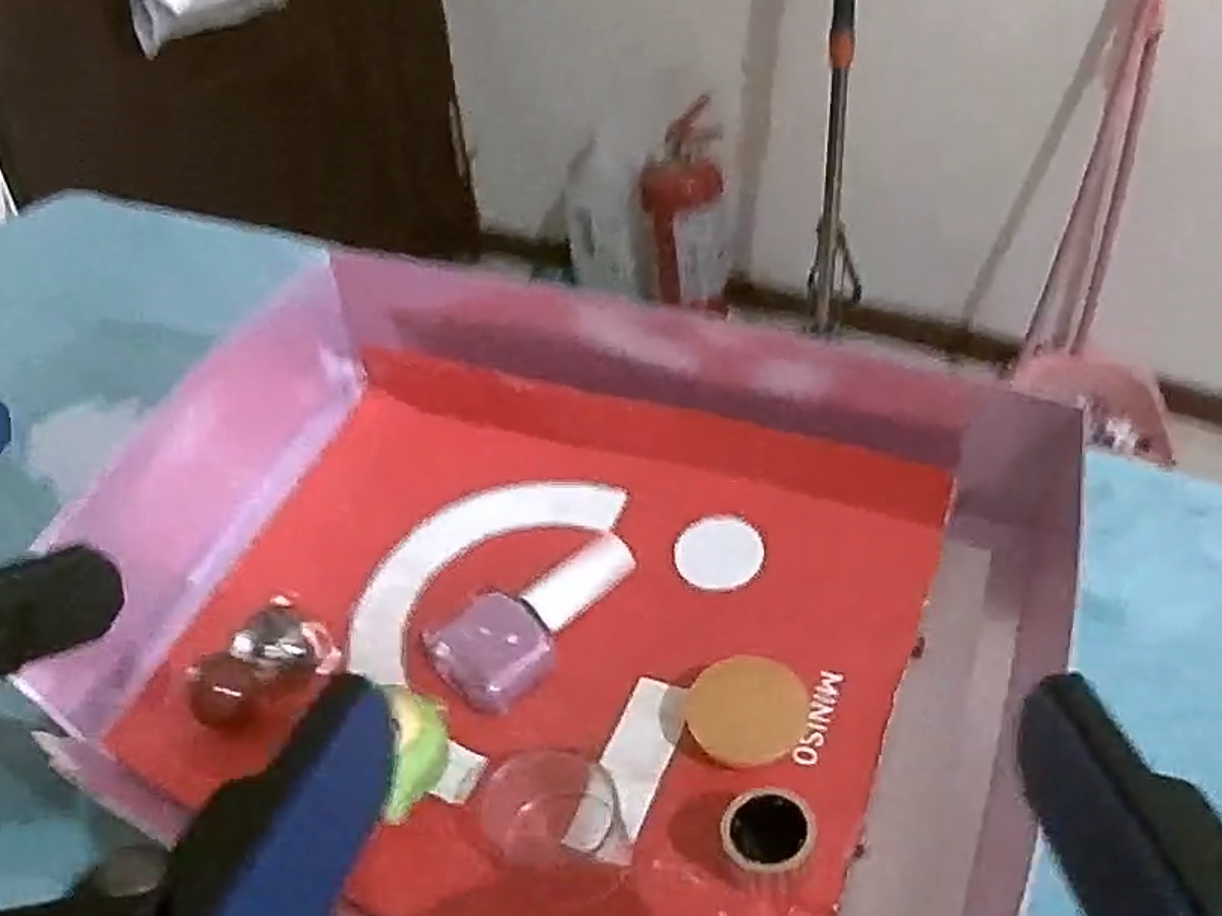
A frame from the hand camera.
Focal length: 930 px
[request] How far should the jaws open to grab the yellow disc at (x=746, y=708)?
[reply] about 3.7cm
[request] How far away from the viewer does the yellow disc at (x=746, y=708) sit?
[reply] about 27.4cm
